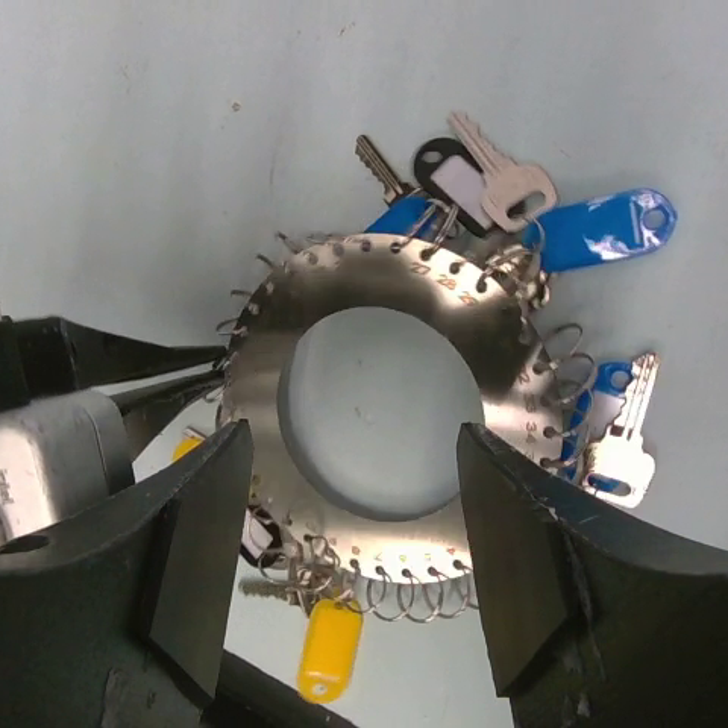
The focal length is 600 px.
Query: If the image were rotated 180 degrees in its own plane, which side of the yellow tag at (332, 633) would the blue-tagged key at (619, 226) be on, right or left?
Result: Left
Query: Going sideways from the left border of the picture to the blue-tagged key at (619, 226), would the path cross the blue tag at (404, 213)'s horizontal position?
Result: Yes
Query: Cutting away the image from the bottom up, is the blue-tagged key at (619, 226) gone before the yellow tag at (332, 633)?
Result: No
